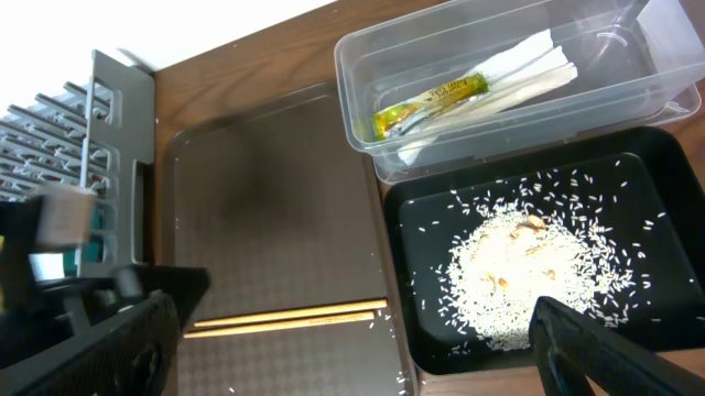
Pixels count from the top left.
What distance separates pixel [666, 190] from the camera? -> 0.331 m
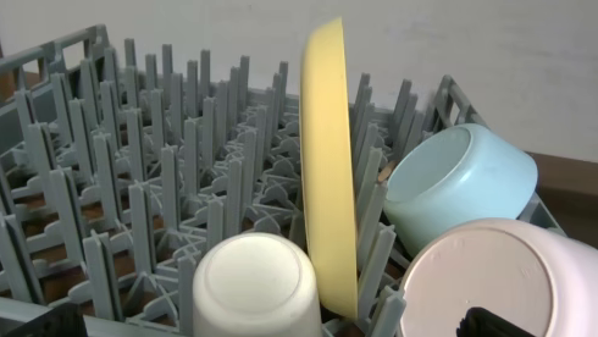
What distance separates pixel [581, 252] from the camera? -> 0.195 m
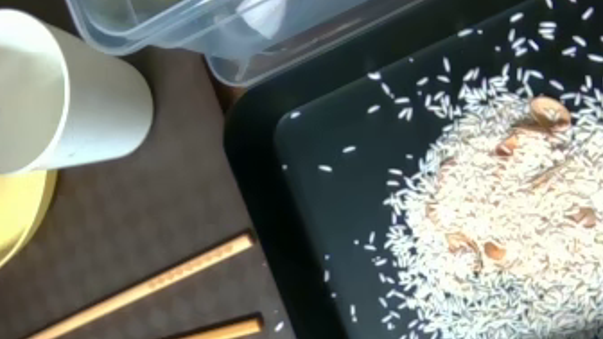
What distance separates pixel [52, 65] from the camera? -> 0.295 m
